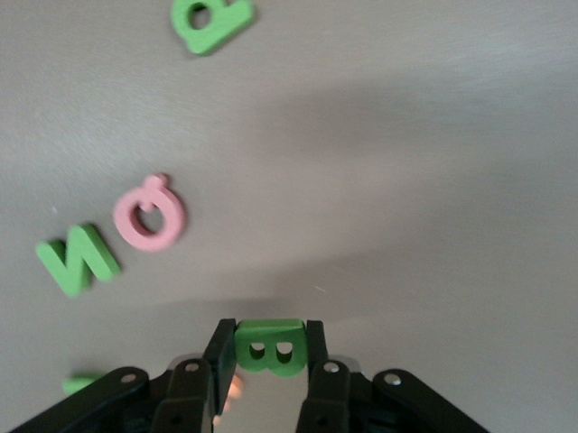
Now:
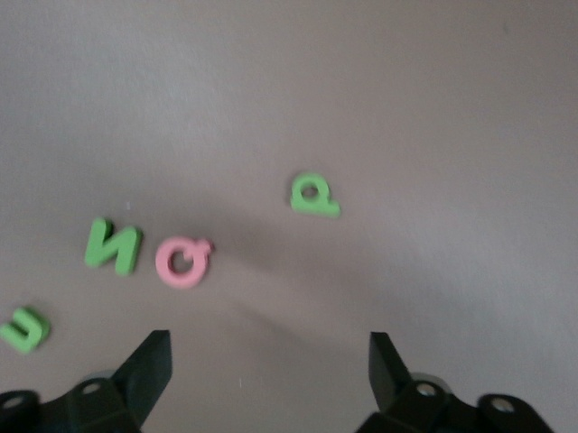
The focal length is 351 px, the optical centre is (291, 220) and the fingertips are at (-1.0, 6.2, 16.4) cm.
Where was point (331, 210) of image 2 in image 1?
[242, 13]
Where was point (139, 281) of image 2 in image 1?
[134, 271]
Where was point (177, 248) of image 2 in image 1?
[131, 207]
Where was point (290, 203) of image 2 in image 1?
[191, 51]
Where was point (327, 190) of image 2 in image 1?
out of view
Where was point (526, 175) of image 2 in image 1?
out of view
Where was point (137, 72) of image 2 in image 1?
out of view
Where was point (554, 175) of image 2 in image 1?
out of view
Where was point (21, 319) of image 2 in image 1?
[73, 389]
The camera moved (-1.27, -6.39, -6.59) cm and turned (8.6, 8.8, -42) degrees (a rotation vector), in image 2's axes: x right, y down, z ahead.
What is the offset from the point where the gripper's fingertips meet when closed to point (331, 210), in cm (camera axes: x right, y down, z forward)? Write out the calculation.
Same point in image 1: (242, 13)
Lens distortion: small
Without the rotation = (242, 13) rotated by (-8.6, -8.8, 42) degrees = (321, 75)
Parallax in y = 75 - 210 = -135 px
Pixels from centre = 75 - 220 = -145 px
Depth = (focal length · move down - pixels from centre · move ahead) / parallax = (351 · (-6.39) - (-145) · (-6.59)) / (-135) = (-2242.89 - 955.55) / (-135) = -3198.44 / (-135) = 23.7 cm
Right of the camera = (x - centre x) · depth / focal length = (331 - 291) · 23.7 / 351 = 2.7 cm
Down from the camera = (y - centre y) · depth / focal length = (210 - 220) · 23.7 / 351 = -0.7 cm
Offset = (right, down, depth) - fingertips = (2.7, -0.7, 23.7) - (-1.0, 6.2, 16.4) = (3.7, -6.9, 7.3) cm
Between the fingers? no
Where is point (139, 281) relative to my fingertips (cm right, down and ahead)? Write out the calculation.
Same point in image 1: (134, 271)
Lens distortion: small
Without the rotation = (134, 271) rotated by (-8.6, -8.8, 42) degrees = (55, 177)
Parallax in y = 177 - 281 = -104 px
Pixels from centre = 177 - 220 = -43 px
Depth = (focal length · move down - pixels from centre · move ahead) / parallax = (351 · (-6.39) - (-43) · (-6.59)) / (-104) = (-2242.89 - 283.37) / (-104) = -2526.26 / (-104) = 24.3 cm
Right of the camera ≈ -10.6 cm
Down from the camera ≈ 4.3 cm
Offset = (right, down, depth) - fingertips = (-10.6, 4.3, 24.3) - (-1.0, 6.2, 16.4) = (-9.6, -1.9, 7.9) cm
Between the fingers? no
